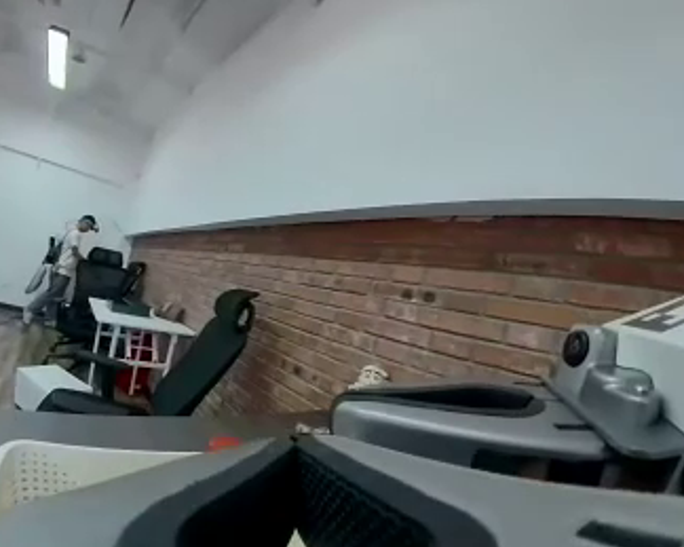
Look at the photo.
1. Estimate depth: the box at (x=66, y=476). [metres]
approx. 0.228 m
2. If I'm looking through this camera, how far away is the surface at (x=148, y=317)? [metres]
approx. 1.837 m
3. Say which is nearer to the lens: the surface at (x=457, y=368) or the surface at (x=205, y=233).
the surface at (x=457, y=368)
